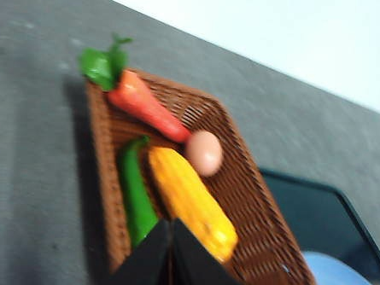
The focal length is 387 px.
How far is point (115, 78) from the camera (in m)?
0.413
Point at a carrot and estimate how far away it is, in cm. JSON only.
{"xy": [147, 105], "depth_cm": 43.1}
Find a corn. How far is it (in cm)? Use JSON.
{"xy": [194, 203], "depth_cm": 35.8}
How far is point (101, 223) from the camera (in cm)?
36.3
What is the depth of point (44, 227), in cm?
33.1
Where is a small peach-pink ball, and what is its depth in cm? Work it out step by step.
Pixel: (203, 153)
Opposite edges: (191, 135), (219, 169)
Size in the image = sqrt((219 - 191)^2 + (169 - 135)^2) = 44 px
Real size ≈ 5.3 cm
Depth = focal length * real size / size in the image = 387 * 5.3 / 44 = 46.6 cm
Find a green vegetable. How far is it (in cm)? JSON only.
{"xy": [135, 196], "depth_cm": 34.5}
